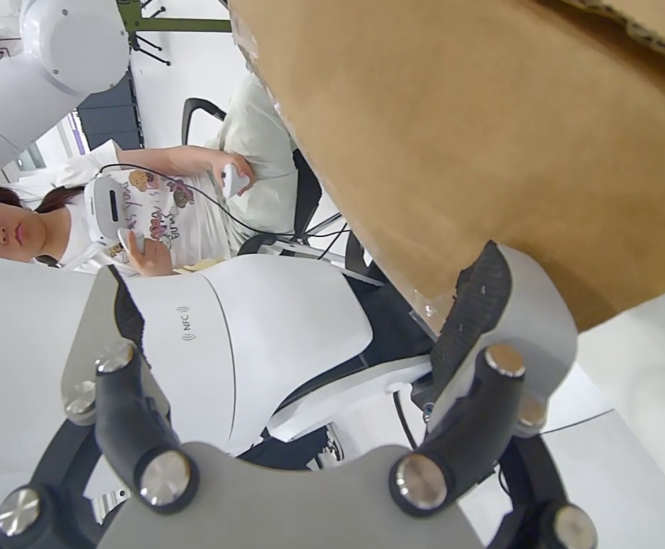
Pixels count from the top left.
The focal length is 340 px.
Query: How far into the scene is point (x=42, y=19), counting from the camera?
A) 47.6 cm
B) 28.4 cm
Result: B
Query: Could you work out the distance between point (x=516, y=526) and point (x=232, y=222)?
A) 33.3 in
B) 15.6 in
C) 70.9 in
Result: A
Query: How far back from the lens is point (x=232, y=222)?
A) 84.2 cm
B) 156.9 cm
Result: A
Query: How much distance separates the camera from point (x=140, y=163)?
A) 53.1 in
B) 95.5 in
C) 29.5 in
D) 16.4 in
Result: C
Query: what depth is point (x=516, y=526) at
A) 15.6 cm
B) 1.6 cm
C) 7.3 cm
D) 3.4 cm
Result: C
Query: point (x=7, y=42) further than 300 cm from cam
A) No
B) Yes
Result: B
